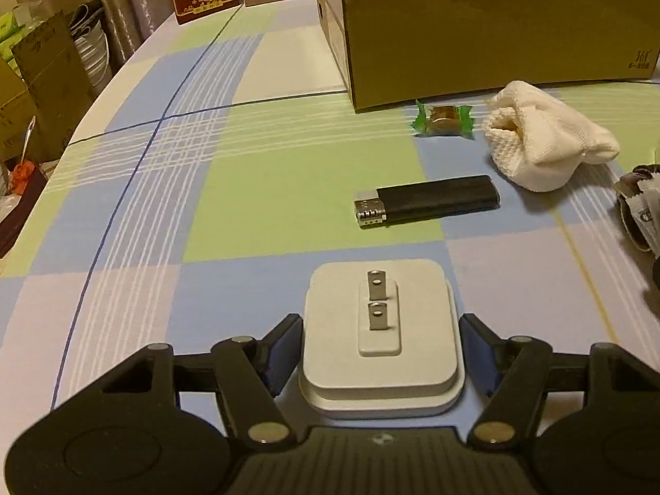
To find the white cloth located at [542, 144] in a copy of this photo flipped top-to-bottom, should you look on the right or left?
right
Which direction should the white plug charger be pushed, toward the camera or away from the camera, so it ends up the same distance from the lens as the black lighter?
away from the camera
Does a band rising from the image's bottom edge touch the green-wrapped candy located at [444, 120] before it touches the black lighter?
no
